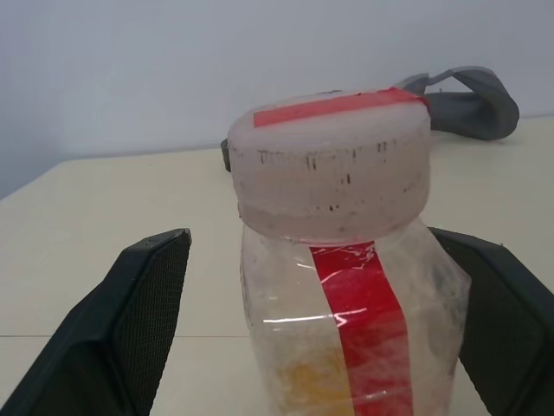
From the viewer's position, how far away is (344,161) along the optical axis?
0.201 feet

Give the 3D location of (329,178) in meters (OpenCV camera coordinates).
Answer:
(0.009, -0.006, 0.062)

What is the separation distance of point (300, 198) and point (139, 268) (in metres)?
0.04

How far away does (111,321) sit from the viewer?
2.28 inches

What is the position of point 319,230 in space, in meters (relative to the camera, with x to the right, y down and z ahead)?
(0.008, 0.004, 0.067)

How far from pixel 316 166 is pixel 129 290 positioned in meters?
0.04

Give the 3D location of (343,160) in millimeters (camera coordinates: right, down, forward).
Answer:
(11, -9, 61)

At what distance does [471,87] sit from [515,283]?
415mm

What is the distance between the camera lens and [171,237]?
8.8 cm

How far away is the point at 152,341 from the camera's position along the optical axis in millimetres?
71

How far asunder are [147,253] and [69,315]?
1.9cm

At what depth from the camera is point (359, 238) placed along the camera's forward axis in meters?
0.07

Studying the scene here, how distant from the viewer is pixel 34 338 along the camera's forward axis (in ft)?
0.83

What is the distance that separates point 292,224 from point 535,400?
5.3 centimetres

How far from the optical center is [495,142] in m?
0.44

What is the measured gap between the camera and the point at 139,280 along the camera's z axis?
2.62 inches

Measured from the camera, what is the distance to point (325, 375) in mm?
74

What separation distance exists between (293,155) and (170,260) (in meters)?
0.04
